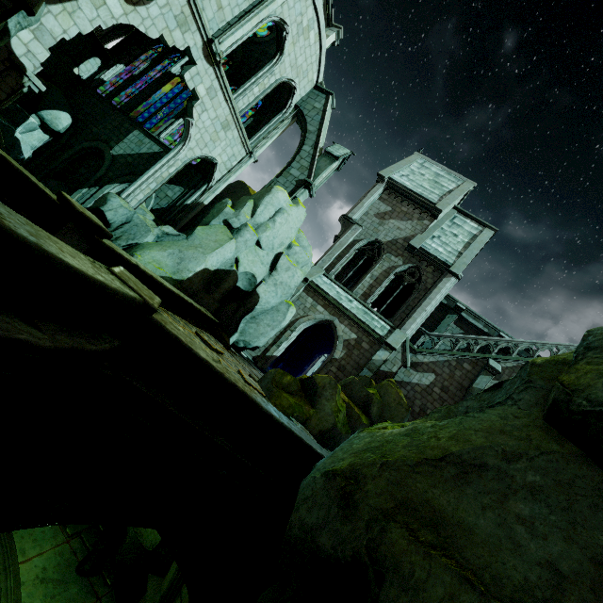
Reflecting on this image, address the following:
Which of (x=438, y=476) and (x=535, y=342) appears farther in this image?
(x=535, y=342)

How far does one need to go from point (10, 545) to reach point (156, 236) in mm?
11326

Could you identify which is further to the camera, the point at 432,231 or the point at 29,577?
the point at 432,231

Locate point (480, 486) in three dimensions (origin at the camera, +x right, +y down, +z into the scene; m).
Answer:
(2.05, 2.11, 3.44)

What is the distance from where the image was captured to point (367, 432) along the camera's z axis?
5.29 meters

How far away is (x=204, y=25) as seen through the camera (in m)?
12.2

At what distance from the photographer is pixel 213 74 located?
13852 mm

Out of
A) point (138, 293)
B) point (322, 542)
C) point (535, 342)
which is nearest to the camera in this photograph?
point (322, 542)

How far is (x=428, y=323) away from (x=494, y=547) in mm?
20362

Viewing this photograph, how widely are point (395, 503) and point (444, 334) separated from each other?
17.2 meters

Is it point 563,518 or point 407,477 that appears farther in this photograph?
point 407,477

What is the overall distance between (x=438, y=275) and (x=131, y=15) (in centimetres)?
1936

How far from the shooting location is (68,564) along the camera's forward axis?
30.6 ft

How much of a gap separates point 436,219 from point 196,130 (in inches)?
632

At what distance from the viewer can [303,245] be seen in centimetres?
1805

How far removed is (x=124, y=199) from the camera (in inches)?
567

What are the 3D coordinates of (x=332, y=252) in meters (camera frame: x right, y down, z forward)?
(2.13, -3.37, 20.97)

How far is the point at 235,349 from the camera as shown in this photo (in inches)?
670

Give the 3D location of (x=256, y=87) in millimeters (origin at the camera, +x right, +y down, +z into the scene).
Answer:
(-2410, -11542, 16234)

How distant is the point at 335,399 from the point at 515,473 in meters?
8.99

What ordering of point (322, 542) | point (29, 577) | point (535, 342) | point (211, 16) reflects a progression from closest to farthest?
1. point (322, 542)
2. point (29, 577)
3. point (211, 16)
4. point (535, 342)

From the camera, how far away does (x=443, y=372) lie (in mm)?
18312

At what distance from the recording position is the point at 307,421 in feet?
36.8
